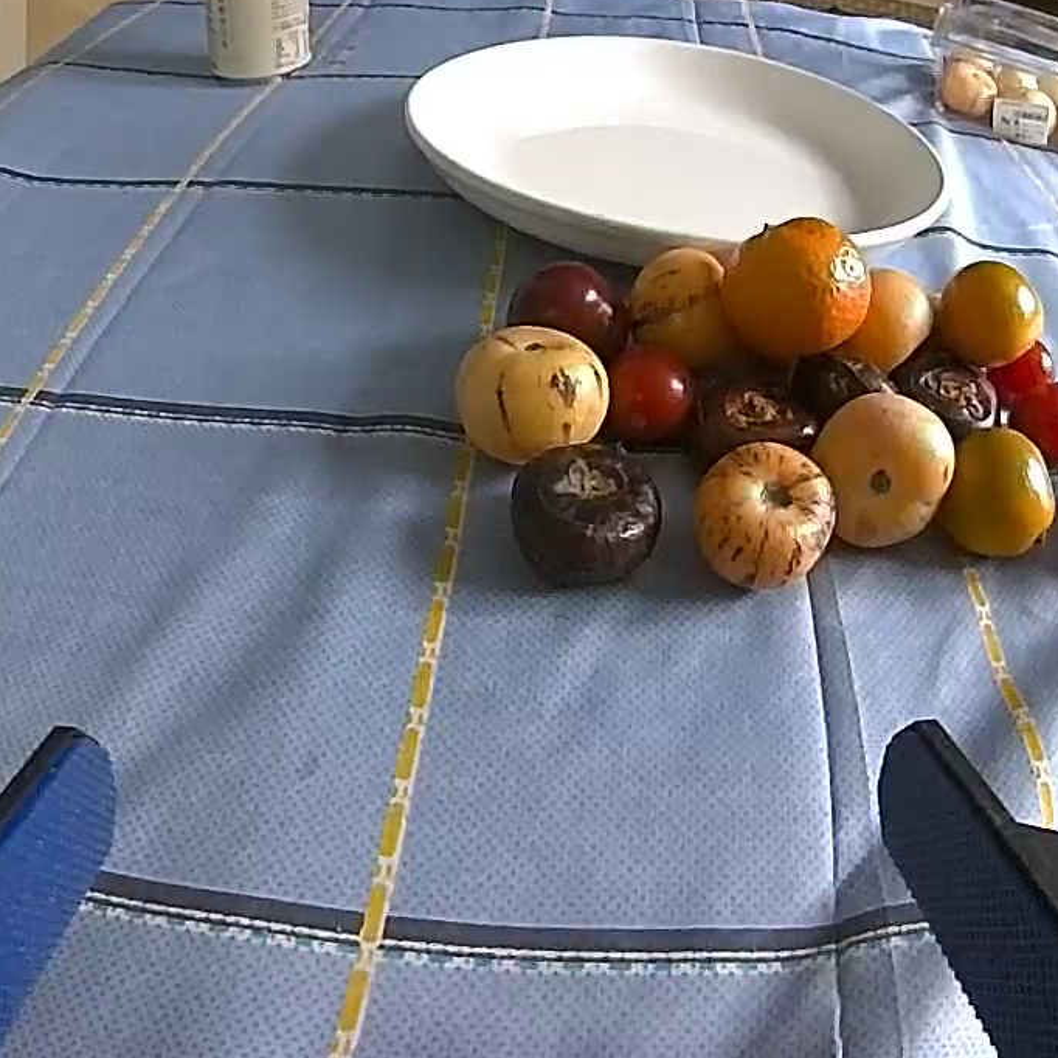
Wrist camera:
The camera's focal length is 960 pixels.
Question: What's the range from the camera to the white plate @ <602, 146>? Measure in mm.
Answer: Roughly 464 mm.

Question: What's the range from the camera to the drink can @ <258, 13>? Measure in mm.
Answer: Roughly 512 mm.

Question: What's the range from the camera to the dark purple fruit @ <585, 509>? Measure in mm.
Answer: Roughly 248 mm.

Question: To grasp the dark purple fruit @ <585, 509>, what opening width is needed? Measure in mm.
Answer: roughly 41 mm

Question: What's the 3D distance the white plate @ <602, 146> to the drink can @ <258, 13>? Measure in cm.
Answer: ~22.9 cm

